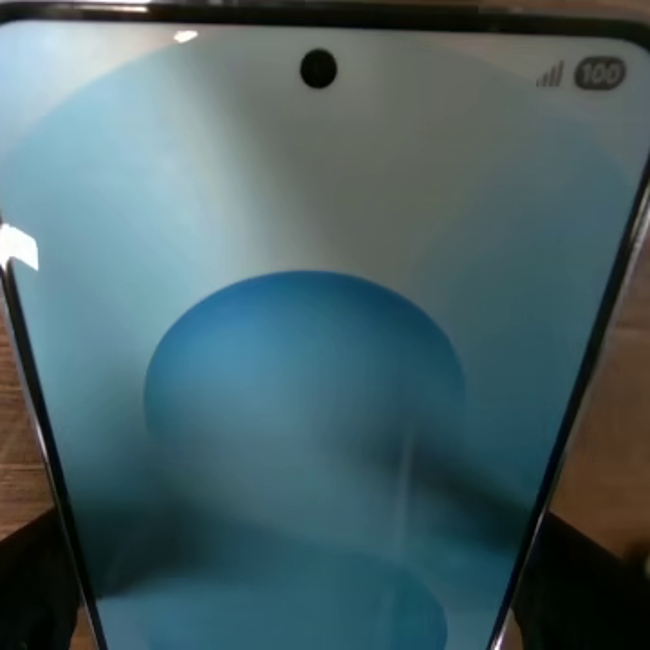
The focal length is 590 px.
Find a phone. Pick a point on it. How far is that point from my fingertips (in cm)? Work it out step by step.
Where the fingertips would meet: at (299, 533), depth ≈ 9.5 cm
Phone: at (315, 195), depth ≈ 6.6 cm
Ahead = object depth − fingertip depth = 6.6 − 9.5 = -2.9 cm
Right of the fingertips ≈ 0.2 cm
Down from the fingertips ≈ -4.8 cm
Total distance = √(ahead² + right² + down²) = √((-2.9)² + 0.2² + (-4.8)²) = 5.6 cm
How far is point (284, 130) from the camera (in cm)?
6.3
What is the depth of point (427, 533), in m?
0.088
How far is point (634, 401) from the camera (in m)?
0.111
